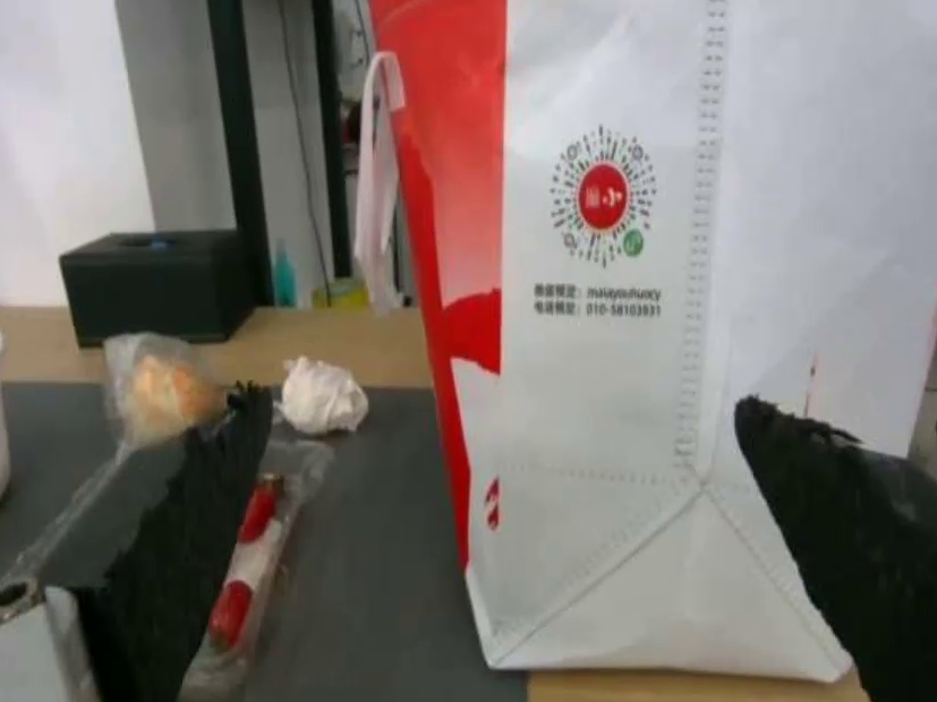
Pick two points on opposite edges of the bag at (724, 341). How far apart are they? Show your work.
Actual size: about 25.2 cm
Opposite edges: (428, 341), (934, 341)
Size in pixels = 934 - 428 = 506 px
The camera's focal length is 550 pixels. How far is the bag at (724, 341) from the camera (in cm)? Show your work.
Depth = focal length * actual size / size in pixels = 550 * 25.2 / 506 = 27.4 cm
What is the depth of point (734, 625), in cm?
29.2
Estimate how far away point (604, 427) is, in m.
0.275
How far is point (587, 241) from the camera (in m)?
0.259
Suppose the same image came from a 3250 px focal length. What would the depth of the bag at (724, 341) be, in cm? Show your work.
Depth = focal length * actual size / size in pixels = 3250 * 25.2 / 506 = 161.9 cm
